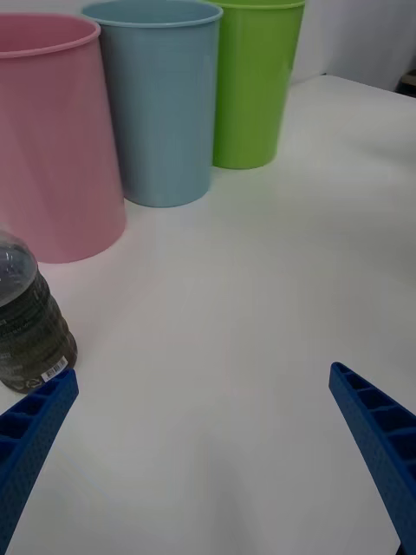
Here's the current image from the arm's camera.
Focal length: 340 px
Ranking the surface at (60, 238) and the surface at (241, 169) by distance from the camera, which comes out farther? surface at (241, 169)
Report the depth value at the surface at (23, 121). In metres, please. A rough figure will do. 0.29
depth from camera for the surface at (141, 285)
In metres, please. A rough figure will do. 0.38
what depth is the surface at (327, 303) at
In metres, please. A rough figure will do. 0.36
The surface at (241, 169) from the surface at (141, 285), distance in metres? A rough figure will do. 0.29
